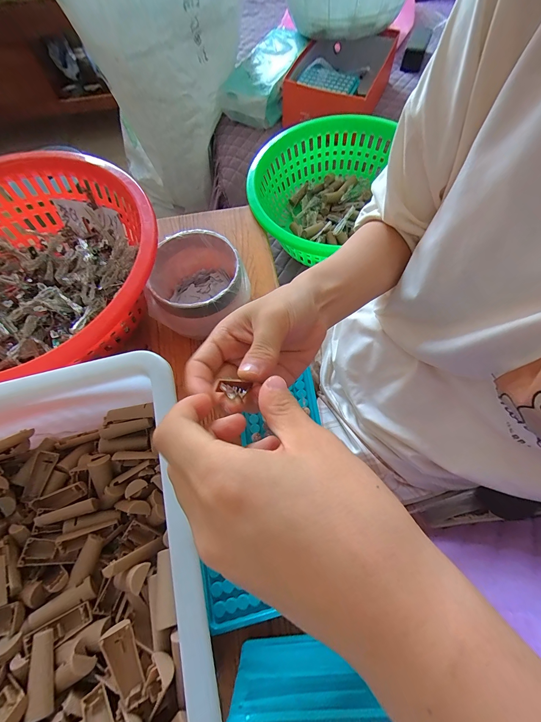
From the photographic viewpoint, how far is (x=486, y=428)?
0.29 m

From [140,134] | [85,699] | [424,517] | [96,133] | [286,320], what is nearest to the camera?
[286,320]

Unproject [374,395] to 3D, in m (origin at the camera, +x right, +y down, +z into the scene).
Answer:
(0.130, 0.043, 0.363)

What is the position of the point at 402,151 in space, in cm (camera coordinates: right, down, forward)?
(11.7, -18.5, 25.8)

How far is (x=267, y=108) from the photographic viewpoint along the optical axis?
2.174 ft

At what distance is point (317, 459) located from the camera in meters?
0.11

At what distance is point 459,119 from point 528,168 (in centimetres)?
6.9

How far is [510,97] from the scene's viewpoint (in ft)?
0.55

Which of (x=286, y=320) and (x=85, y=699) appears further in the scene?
(x=85, y=699)

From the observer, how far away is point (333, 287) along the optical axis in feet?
0.80

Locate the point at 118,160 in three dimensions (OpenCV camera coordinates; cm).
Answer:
(-84.3, -111.0, 161.1)

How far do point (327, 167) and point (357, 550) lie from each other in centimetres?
70.3

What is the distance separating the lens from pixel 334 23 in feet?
2.03

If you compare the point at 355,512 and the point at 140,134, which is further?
the point at 140,134

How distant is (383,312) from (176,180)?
74.9cm

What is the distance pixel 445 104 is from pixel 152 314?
1.134 feet

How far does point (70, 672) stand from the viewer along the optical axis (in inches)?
8.47

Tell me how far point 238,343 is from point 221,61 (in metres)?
0.81

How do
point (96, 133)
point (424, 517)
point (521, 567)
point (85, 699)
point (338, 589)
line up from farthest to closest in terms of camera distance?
1. point (96, 133)
2. point (424, 517)
3. point (521, 567)
4. point (85, 699)
5. point (338, 589)

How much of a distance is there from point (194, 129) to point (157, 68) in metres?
0.13

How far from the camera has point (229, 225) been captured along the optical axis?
0.49m

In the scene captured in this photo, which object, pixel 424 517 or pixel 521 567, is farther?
pixel 424 517

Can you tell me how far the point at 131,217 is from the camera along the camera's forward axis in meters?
0.39
